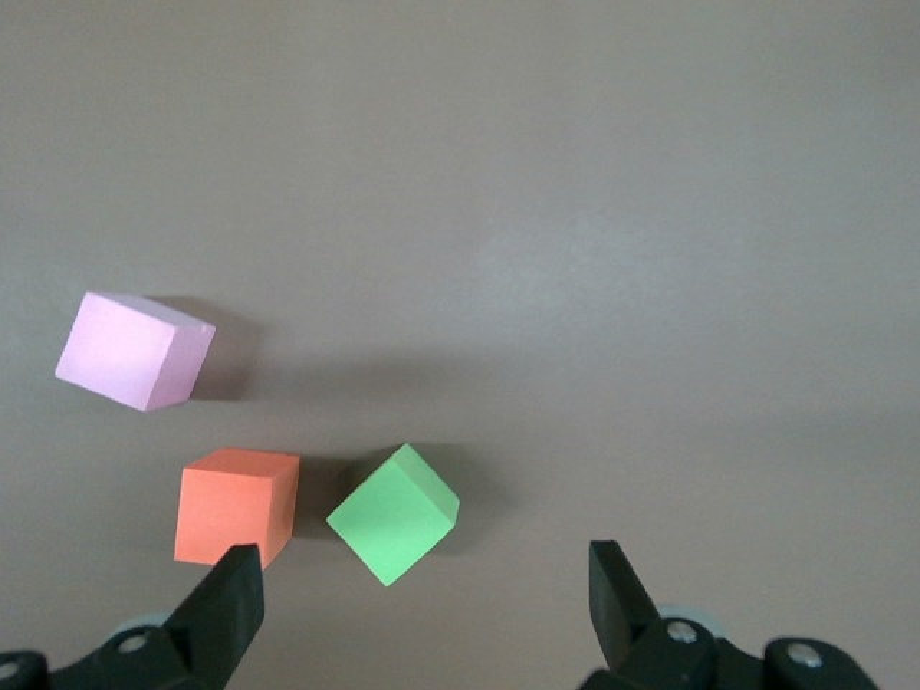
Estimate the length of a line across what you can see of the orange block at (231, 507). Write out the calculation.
Real span ~ 7.6 cm
Edge pixels: (180, 502), (293, 513)
Span in the image = sqrt((293 - 180)**2 + (513 - 502)**2) = 114 px
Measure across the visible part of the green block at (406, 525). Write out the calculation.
Real span ~ 6.0 cm
Edge pixels: (366, 481), (429, 550)
Span in the image = sqrt((429 - 366)**2 + (550 - 481)**2) = 93 px
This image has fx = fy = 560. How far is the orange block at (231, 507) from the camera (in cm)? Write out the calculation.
Distance from the camera = focal length * real span / span in the image = 560 * 7.6 / 114 = 37.3 cm
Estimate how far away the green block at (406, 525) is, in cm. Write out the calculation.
Distance from the camera = focal length * real span / span in the image = 560 * 6.0 / 93 = 36.1 cm
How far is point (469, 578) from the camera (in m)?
0.417
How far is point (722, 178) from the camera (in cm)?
40.2
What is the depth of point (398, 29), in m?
0.402
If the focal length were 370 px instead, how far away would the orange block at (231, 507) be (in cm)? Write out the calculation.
Distance from the camera = focal length * real span / span in the image = 370 * 7.6 / 114 = 24.7 cm
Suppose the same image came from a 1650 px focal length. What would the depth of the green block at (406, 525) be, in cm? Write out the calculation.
Distance from the camera = focal length * real span / span in the image = 1650 * 6.0 / 93 = 106.5 cm
